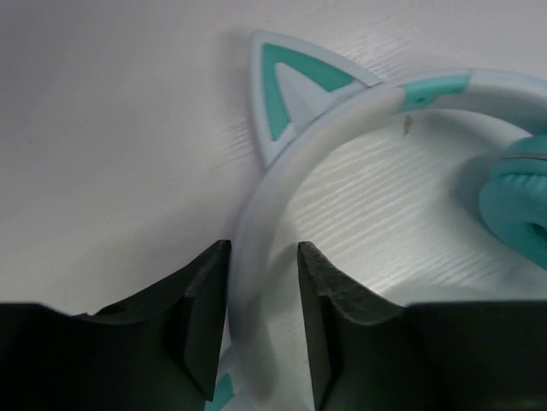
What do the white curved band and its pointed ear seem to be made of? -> Smooth, hard plastic
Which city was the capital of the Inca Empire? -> Cusco
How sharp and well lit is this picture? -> The picture is rather soft and blurry, with dim, uneven light and soft shadows.
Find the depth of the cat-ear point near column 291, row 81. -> 12.9 centimeters.
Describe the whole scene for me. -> A pair of white and teal headphones with a cat-ear decoration lies on a pale surface. Two black gripper fingers at the bottom are on either side of the curved band, and a teal padded ear cushion shows at the right edge.
